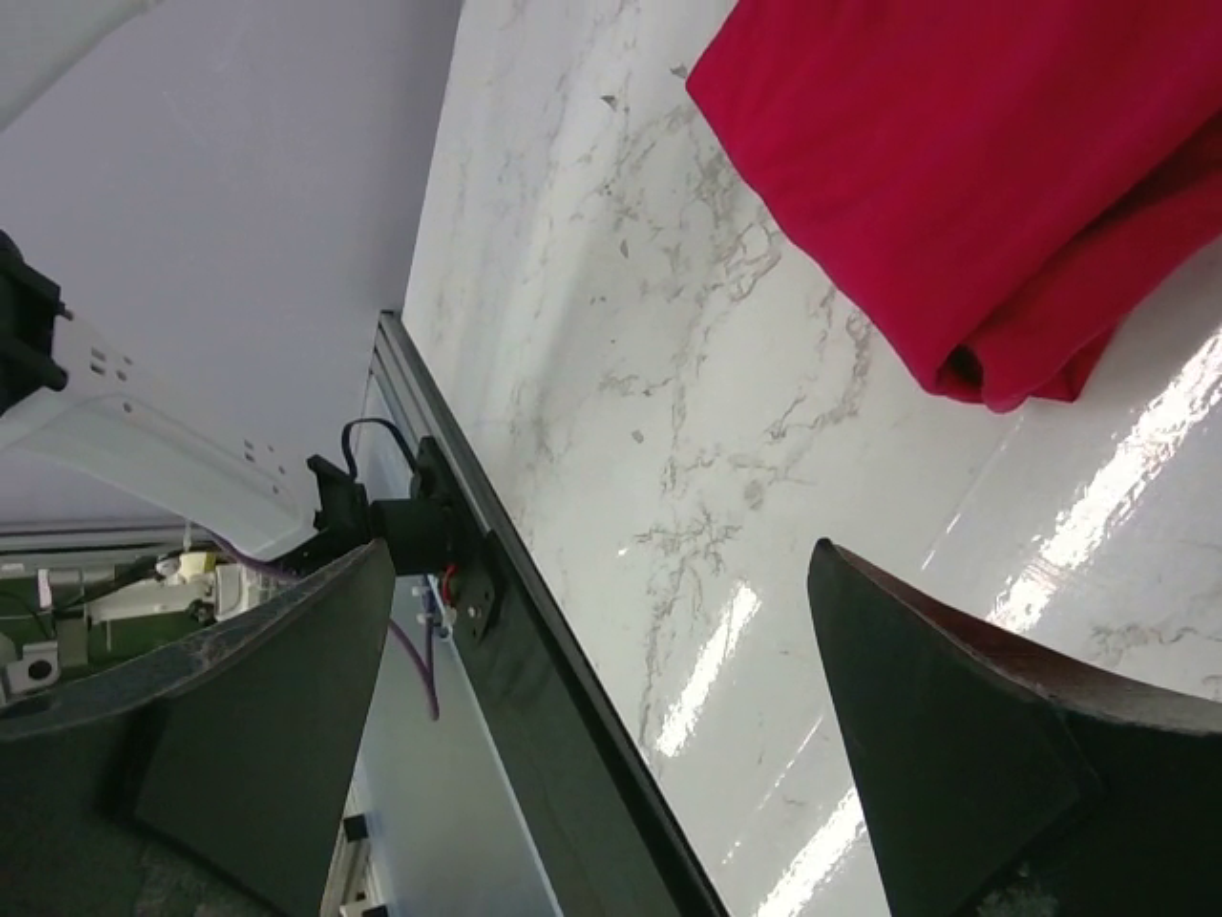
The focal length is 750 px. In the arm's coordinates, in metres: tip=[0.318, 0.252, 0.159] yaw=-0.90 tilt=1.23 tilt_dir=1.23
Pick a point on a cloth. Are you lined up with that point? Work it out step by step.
Cloth: at (995, 170)
Spot straight below the gripper: (1004, 539)
Offset right in the picture ≈ 0.026 m
Offset up in the picture ≈ 0.097 m
Picture right, in the arm's axes = (cos(yaw), sin(yaw)) = (cos(-0.90), sin(-0.90)) = (0.622, -0.783)
Picture up, in the arm's axes = (-sin(yaw), cos(yaw)) = (0.783, 0.622)
Move = offset right * picture right + offset up * picture up = 0.026 * (0.622, -0.783) + 0.097 * (0.783, 0.622) = (0.092, 0.040) m
Goal = tip + move = (0.318, 0.252) + (0.092, 0.040) = (0.410, 0.292) m
Distance to move = sqrt(0.092^2 + 0.040^2) = 0.100 m
Lined up (within 0.02 m)? 0.100 >= 0.02, so no
